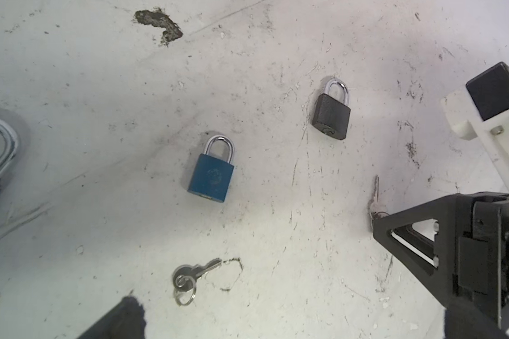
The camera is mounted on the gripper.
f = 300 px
From the camera's view, which way should the gripper move to reach the dark scuff: right or left? Left.
If this photo were mirrored side-to-side, on which side of centre would the dark scuff be: left or right? Right.
